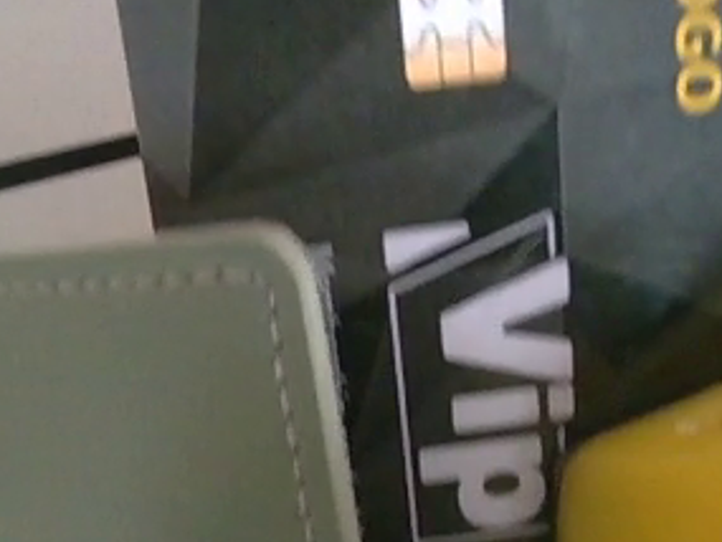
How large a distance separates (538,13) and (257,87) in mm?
24

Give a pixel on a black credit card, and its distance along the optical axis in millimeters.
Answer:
(520, 198), 87 millimeters

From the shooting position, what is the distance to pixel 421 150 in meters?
0.086

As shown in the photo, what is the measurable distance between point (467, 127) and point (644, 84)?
1.5 centimetres

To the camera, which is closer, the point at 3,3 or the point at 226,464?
the point at 226,464

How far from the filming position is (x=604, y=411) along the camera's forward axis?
0.092 metres

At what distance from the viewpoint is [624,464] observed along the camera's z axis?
87 millimetres

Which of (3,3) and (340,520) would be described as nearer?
(340,520)

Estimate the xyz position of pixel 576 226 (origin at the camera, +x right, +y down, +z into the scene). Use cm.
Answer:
(1.8, -0.4, 8.8)

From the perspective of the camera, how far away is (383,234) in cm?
8.7

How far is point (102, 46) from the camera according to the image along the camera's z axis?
15.7 cm

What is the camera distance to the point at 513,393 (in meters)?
0.091

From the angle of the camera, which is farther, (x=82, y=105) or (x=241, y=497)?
(x=82, y=105)

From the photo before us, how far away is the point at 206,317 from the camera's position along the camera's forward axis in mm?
78

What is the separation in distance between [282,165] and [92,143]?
79 millimetres

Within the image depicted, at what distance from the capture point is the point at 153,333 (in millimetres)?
82

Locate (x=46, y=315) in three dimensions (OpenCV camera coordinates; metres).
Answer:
(-0.028, 0.004, 0.089)
